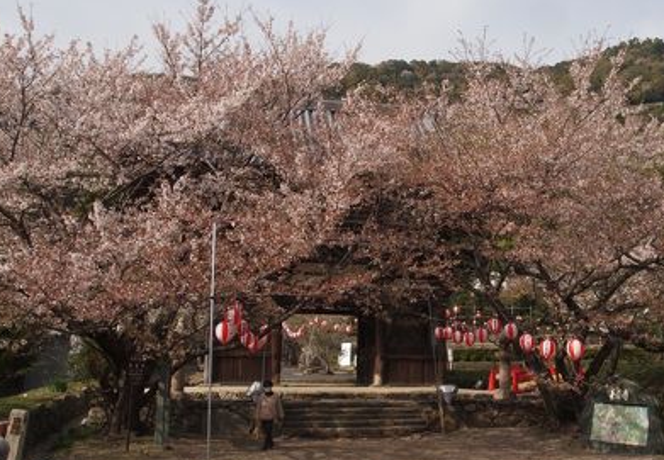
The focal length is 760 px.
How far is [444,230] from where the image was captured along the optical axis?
17973 mm

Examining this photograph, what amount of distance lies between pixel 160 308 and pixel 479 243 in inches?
282

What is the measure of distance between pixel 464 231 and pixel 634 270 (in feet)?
12.9

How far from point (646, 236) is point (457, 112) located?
5.69 metres

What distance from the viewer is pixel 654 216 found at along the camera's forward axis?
1571cm

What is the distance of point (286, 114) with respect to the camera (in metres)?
17.5

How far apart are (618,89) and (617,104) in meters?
0.39

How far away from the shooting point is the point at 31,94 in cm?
1469

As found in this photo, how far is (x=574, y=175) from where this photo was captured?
16.6 m

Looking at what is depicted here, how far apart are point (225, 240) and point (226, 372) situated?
30.7 feet

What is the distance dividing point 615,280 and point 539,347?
2433 mm

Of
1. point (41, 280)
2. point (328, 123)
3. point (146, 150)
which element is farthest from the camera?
point (328, 123)

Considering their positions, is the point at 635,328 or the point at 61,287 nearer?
the point at 61,287

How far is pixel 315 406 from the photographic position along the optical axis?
1960cm

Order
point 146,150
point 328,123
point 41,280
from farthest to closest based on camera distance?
1. point 328,123
2. point 146,150
3. point 41,280

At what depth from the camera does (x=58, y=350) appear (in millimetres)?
24513

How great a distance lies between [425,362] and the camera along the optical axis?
901 inches

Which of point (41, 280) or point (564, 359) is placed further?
point (564, 359)

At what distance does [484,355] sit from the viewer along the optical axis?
112ft

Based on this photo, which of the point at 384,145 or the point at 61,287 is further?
the point at 384,145

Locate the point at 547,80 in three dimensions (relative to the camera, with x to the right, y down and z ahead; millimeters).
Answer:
(5557, -3854, 19092)

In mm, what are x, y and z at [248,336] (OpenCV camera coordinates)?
(-1501, 1953, 14440)

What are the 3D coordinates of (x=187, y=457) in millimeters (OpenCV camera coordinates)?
(-2678, 4269, 15071)
